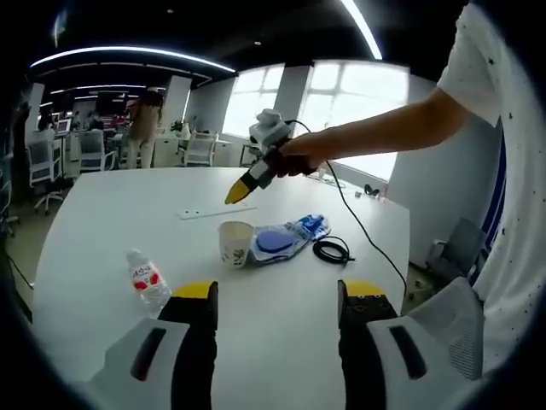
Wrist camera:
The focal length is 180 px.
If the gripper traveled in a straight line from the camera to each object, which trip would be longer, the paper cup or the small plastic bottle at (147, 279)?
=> The paper cup.
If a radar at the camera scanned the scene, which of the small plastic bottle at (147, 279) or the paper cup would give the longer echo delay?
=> The paper cup.
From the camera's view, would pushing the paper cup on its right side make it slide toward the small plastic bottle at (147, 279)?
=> Yes.
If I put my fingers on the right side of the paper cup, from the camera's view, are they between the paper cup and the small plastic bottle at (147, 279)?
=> No.
